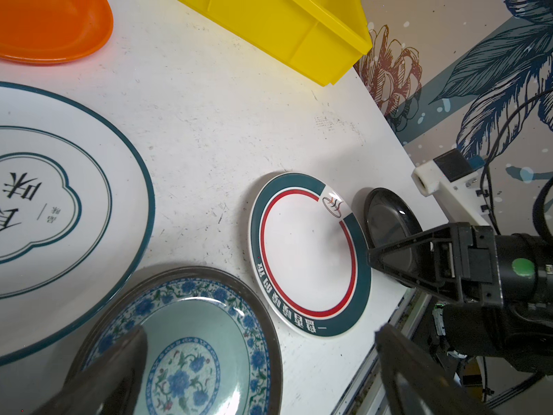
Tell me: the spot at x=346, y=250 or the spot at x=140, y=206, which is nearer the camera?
The spot at x=140, y=206 is closer to the camera.
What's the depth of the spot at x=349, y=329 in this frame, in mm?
About 260 mm from the camera.
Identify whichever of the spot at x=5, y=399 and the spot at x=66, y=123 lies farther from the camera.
Looks like the spot at x=66, y=123.
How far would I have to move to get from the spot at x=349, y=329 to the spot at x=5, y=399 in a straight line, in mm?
Approximately 271 mm.
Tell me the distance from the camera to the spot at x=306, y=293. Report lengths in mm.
266 mm, roughly.
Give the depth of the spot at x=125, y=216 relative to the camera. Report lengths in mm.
Maybe 181 mm.
